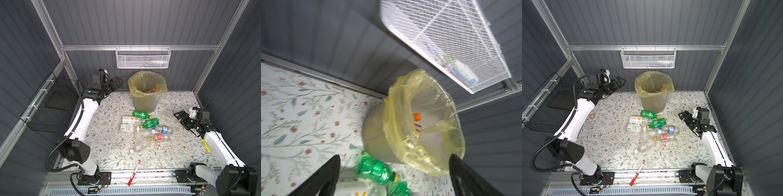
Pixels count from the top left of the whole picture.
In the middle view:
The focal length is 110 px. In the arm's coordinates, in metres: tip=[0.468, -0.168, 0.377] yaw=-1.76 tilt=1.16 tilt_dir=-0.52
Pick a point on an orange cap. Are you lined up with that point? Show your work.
Orange cap: pixel (417, 117)
Where the gripper would land if it went straight down: (321, 172)
Offset right in the picture ≈ 0.290 m
Offset up in the picture ≈ 0.191 m
Picture right, in the arm's axes = (cos(yaw), sin(yaw)) = (cos(-1.76), sin(-1.76)) = (-0.188, -0.982)
Picture up, in the arm's axes = (-sin(yaw), cos(yaw)) = (0.982, -0.188)
Move = offset right × picture right + offset up × picture up = 0.290 × (-0.188, -0.982) + 0.191 × (0.982, -0.188) = (0.133, -0.321) m
New position = tip + move = (0.468, -0.168) + (0.133, -0.321) = (0.601, -0.489) m
Length of the move = √(0.133² + (-0.321)²) = 0.347 m
Lined up (within 0.02 m)? 0.347 ≥ 0.02, so no
